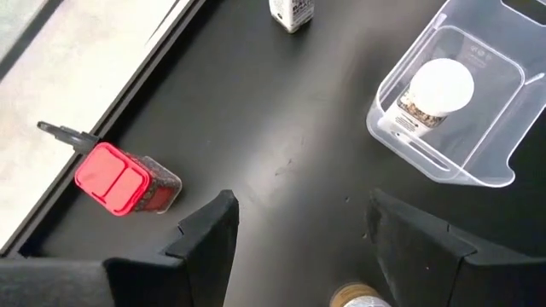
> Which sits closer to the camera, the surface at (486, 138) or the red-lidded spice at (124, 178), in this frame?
red-lidded spice at (124, 178)
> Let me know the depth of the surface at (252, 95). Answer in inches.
14
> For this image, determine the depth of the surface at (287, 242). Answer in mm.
322
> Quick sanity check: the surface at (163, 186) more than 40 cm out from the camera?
Nope
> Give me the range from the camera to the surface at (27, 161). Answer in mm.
367
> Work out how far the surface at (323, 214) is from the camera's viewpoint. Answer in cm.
33
